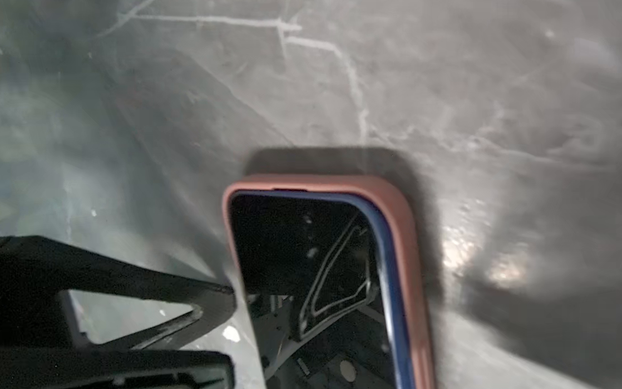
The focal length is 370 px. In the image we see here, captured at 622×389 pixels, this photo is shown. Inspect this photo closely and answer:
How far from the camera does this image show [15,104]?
0.29 m

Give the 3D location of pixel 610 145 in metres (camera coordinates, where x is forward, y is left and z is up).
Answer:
(0.066, -0.062, 0.010)

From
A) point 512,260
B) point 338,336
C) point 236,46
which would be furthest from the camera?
point 236,46

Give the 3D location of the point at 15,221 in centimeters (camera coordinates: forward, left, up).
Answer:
(37.5, 22.9, -2.1)

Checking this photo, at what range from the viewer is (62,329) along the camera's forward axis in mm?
175

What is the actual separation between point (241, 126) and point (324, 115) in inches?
1.59

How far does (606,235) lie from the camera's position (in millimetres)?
70

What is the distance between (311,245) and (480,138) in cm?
5.8

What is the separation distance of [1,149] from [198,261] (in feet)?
0.73

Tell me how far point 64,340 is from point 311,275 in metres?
0.11

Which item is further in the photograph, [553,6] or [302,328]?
[302,328]

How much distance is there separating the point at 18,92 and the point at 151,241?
0.437 ft

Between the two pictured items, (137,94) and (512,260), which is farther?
(137,94)

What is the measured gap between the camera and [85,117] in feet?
0.75

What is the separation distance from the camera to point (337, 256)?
0.355 feet

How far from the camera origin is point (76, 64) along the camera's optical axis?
21.7 cm

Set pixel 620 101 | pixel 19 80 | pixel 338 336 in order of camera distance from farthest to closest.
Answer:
pixel 19 80 > pixel 338 336 > pixel 620 101

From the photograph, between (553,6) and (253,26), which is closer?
(553,6)

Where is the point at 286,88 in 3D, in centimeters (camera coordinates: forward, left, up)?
(12.6, 0.6, 3.2)

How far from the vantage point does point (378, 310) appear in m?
0.10

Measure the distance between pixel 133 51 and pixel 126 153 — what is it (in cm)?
5.1

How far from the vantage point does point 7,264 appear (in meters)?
0.17

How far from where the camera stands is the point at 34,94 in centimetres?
26.3
